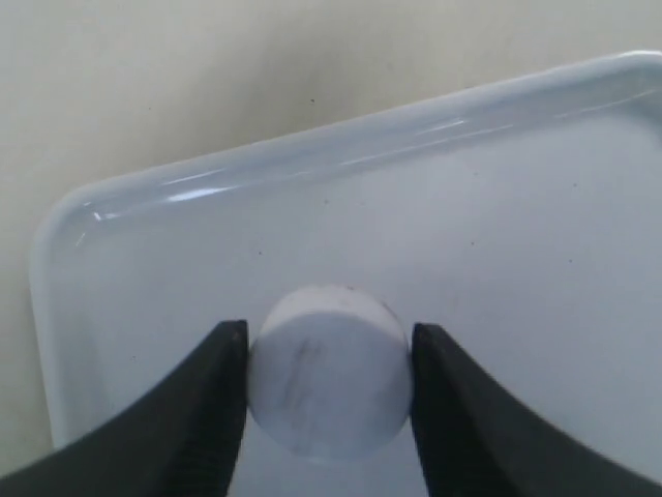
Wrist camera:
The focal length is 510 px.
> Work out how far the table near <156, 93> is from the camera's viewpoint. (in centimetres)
21 cm.
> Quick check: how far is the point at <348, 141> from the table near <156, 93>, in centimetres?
8 cm.
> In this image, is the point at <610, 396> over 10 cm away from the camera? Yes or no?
Yes.
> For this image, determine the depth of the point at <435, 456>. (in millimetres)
68 mm.
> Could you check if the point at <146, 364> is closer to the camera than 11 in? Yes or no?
Yes.
